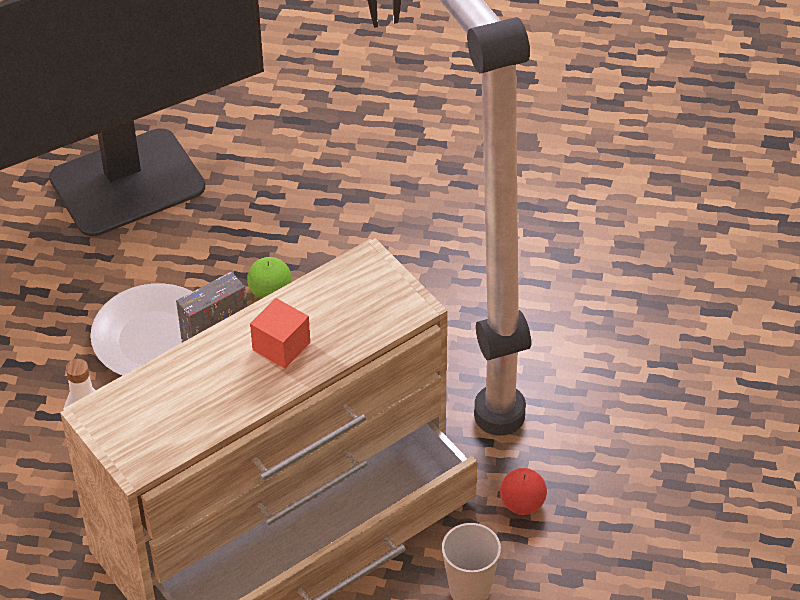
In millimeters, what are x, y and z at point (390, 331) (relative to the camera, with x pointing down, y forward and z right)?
(42, 2808, -13)

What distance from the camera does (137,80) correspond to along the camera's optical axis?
3278mm

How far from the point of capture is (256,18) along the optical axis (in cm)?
331.4

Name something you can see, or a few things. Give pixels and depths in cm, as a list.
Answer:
- cup (470,560): 291.5 cm
- monitor (112,85): 325.9 cm

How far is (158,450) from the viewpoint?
268.3 cm

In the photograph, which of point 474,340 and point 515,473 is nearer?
point 515,473

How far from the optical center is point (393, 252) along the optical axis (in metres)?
3.33

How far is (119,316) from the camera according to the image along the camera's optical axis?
323.5 cm

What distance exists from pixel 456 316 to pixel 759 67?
763mm

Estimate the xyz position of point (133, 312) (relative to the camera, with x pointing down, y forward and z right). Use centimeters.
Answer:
(1.9, 324.4, -41.0)

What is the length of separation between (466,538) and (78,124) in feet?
3.06

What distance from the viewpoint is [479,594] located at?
9.435 feet

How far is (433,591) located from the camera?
2.92m

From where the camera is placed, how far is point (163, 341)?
321.0 centimetres

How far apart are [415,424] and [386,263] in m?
0.23

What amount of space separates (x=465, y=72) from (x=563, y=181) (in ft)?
0.99

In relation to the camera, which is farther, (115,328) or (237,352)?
(115,328)

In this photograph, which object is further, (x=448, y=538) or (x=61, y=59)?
(x=61, y=59)
